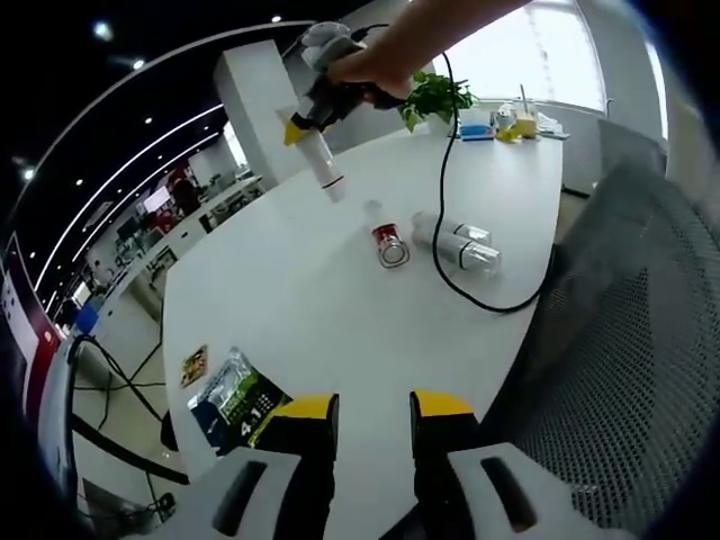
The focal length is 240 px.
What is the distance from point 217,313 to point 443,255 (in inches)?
15.14

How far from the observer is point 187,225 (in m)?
1.782

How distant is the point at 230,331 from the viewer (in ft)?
1.026

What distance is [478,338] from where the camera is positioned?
19.9 cm

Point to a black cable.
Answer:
[442, 172]

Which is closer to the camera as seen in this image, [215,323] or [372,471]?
[372,471]

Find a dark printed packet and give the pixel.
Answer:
(234, 399)

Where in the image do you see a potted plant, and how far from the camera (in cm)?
[438, 99], 80.3 cm

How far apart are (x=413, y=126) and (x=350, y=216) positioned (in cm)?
104.6

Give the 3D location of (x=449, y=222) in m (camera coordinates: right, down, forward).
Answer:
(0.104, -0.085, 0.299)

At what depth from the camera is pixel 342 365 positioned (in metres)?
0.222

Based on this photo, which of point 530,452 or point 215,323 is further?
point 215,323

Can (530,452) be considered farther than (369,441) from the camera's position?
No

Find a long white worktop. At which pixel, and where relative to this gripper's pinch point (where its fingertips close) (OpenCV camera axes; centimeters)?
(316, 304), offset (-6.8, -2.6, 17.6)

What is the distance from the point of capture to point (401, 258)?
1.007 ft

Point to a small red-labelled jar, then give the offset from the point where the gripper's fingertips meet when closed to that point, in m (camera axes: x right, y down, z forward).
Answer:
(390, 244), offset (0.027, -0.102, 0.171)

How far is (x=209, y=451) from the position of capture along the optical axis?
168mm

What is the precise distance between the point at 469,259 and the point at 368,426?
203 millimetres

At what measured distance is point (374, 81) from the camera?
204 millimetres

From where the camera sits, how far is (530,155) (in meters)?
0.521

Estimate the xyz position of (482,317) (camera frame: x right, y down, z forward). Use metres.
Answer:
(0.108, 0.031, 0.214)

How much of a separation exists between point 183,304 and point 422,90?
4.066 feet

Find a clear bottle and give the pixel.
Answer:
[460, 245]
